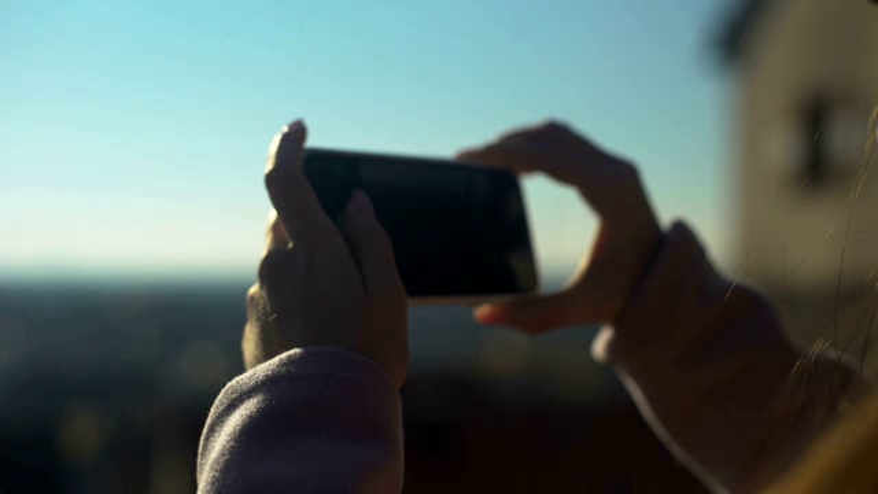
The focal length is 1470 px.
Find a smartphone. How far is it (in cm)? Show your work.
Position in the image: (438, 220)
Edges: (306, 151), (537, 277)
Size in the image = sqrt((537 - 306)**2 + (277 - 151)**2) = 263 px
Physical size ~ 14.5 cm
Distance from the camera = focal length * physical size / size in the image = 1470 * 14.5 / 263 = 81.0 cm
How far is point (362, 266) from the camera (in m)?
0.67
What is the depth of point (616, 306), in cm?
81.6
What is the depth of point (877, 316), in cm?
60.3
